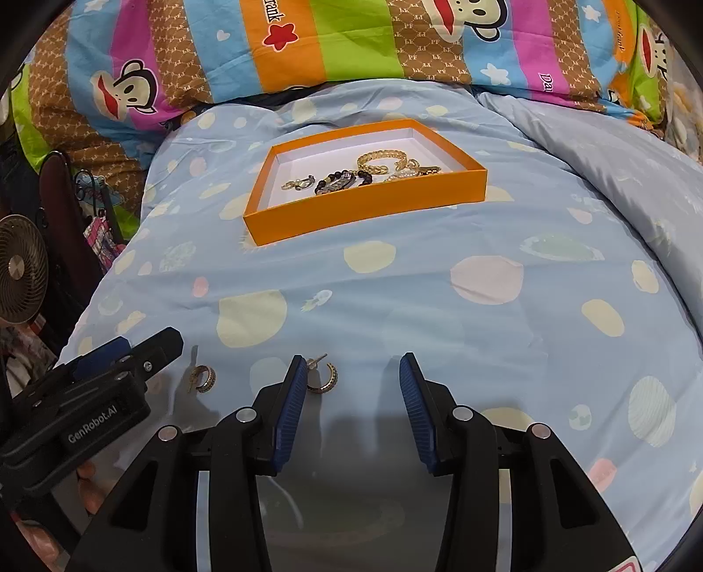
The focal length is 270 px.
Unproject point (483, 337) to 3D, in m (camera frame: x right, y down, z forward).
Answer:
(0.067, 0.021, 0.128)

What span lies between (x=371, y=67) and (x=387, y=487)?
59.9 centimetres

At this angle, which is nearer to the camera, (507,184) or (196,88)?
(507,184)

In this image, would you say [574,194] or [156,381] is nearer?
[156,381]

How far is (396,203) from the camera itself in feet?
0.676

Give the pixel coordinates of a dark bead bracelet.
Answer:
(342, 181)

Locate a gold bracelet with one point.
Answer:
(382, 159)

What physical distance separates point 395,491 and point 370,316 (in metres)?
0.092

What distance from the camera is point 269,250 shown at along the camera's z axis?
0.211 m

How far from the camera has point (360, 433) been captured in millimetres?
110

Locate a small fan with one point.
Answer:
(19, 269)

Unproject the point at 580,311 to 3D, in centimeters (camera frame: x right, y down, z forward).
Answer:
(13.6, 0.9, 12.1)

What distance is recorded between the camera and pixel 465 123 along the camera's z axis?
320mm

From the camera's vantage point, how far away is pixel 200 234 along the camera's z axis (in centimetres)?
26.3

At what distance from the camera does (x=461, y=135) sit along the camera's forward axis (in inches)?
12.57

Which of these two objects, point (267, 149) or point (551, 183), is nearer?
point (551, 183)

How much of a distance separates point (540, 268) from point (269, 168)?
30.8 cm

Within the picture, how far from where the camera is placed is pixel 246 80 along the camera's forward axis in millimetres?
398

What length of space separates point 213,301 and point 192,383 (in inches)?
2.65

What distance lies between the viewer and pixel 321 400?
0.406 feet

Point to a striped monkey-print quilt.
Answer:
[351,39]

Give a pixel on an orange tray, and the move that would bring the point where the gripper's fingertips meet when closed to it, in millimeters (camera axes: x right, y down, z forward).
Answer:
(364,211), offset (8, -103, 78)
